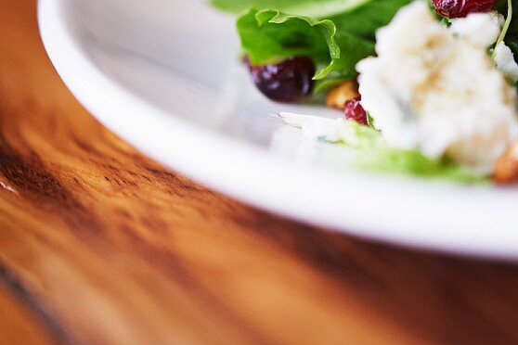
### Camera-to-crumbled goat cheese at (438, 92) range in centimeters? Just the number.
23.9

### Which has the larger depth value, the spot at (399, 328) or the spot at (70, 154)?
spot at (70, 154)

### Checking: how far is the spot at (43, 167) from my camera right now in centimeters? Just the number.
25.9

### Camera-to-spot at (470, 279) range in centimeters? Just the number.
22.1

